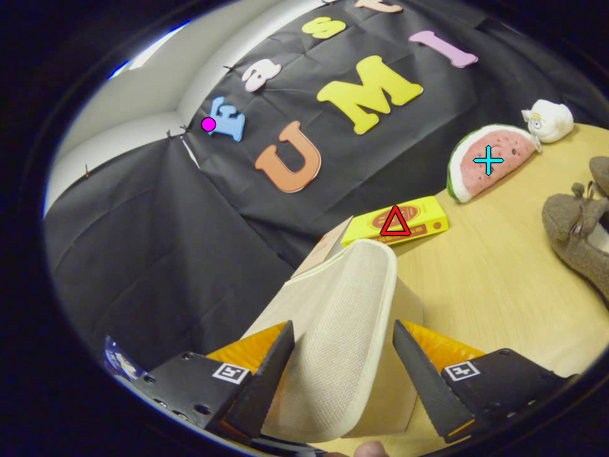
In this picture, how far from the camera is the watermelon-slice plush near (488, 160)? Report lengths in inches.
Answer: ~11.9 inches
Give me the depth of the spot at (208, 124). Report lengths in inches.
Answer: ~40.2 inches
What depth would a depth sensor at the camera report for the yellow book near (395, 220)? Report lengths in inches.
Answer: ~18.3 inches
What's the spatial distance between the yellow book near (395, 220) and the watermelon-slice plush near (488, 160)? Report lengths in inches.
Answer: ~11.9 inches
